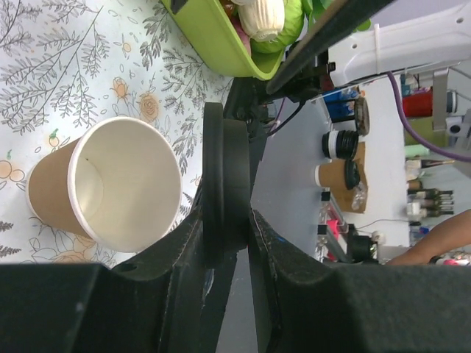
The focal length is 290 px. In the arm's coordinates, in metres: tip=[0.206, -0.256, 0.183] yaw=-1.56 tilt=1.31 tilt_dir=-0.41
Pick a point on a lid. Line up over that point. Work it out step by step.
Lid: pixel (226, 176)
Spot straight below the gripper: (63, 221)
Offset right in the picture ≈ -0.024 m, after correcting for the viewing angle (in raw pixels, the point is right of the landing spot)
Offset up in the picture ≈ 0.013 m
Picture right, in the arm's axes = (cos(yaw), sin(yaw)) = (cos(-1.56), sin(-1.56)) = (0.011, -1.000)
Picture up, in the arm's axes = (-sin(yaw), cos(yaw)) = (1.000, 0.011)
Move = offset right · picture right + offset up · picture up = -0.024 · (0.011, -1.000) + 0.013 · (1.000, 0.011) = (0.013, 0.024) m
New position = tip + move = (0.206, -0.256) + (0.013, 0.024) = (0.219, -0.232) m
Distance to move = √(0.013² + 0.024²) = 0.027 m
Lined up before the move (within 0.02 m)? 0.027 ≥ 0.02, so no
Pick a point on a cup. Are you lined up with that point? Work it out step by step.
Cup: pixel (118, 184)
Spot straight below the gripper: (63, 221)
Offset right in the picture ≈ 0.030 m
Offset up in the picture ≈ 0.033 m
Picture right, in the arm's axes = (cos(yaw), sin(yaw)) = (cos(-1.56), sin(-1.56)) = (0.011, -1.000)
Picture up, in the arm's axes = (-sin(yaw), cos(yaw)) = (1.000, 0.011)
Move = offset right · picture right + offset up · picture up = 0.030 · (0.011, -1.000) + 0.033 · (1.000, 0.011) = (0.033, -0.030) m
New position = tip + move = (0.206, -0.256) + (0.033, -0.030) = (0.239, -0.286) m
Distance to move = √(0.033² + (-0.030)²) = 0.045 m
Lined up (within 0.02 m)? 0.045 ≥ 0.02, so no
